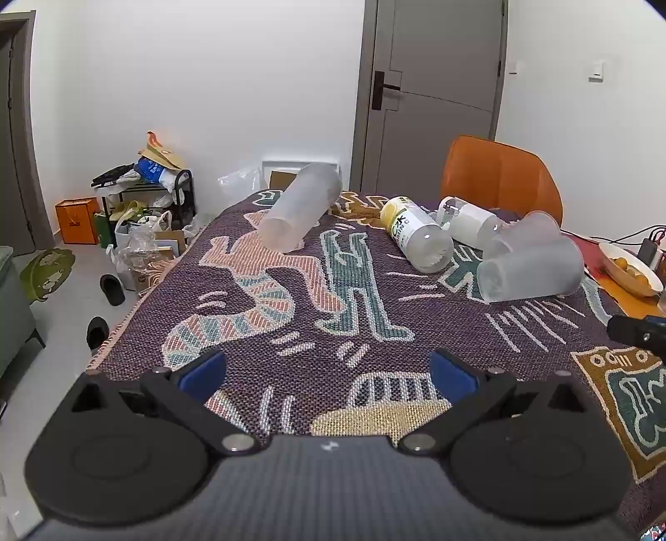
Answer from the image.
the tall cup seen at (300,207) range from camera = 16.1 in
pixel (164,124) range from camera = 59.1 in
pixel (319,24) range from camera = 48.5 in
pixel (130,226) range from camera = 56.1 in
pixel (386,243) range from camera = 17.0 in
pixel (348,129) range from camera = 61.7 in
